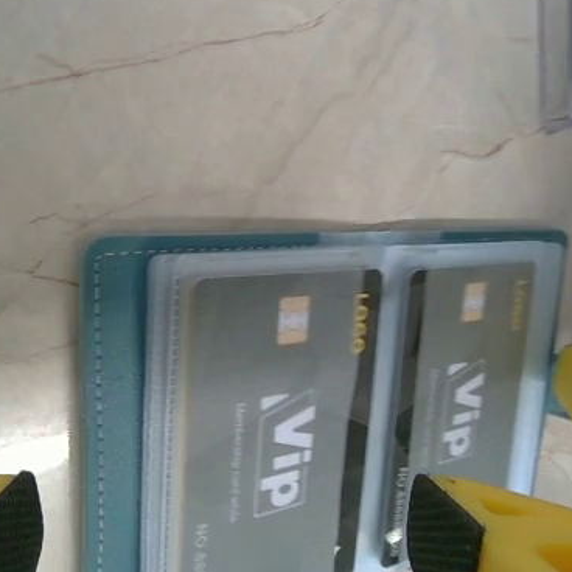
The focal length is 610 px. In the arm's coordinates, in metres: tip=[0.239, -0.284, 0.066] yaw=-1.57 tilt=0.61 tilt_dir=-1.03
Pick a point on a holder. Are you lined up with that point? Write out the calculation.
Holder: pixel (112, 431)
Spot straight below the gripper: (117, 416)
Error right in the picture ≈ -0.001 m
Error up in the picture ≈ -0.003 m
Picture right, in the arm's axes = (cos(yaw), sin(yaw)) = (cos(-1.57), sin(-1.57)) = (0.001, -1.000)
Picture up, in the arm's axes = (-sin(yaw), cos(yaw)) = (1.000, 0.001)
Move = error right × picture right + error up × picture up = -0.001 × (0.001, -1.000) + (-0.003) × (1.000, 0.001) = (-0.003, 0.001) m
Target = tip + move = (0.239, -0.284) + (-0.003, 0.001) = (0.236, -0.283) m
Distance to move = √((-0.003)² + 0.001²) = 0.003 m
Lined up (within 0.02 m)? 0.003 < 0.02, so yes
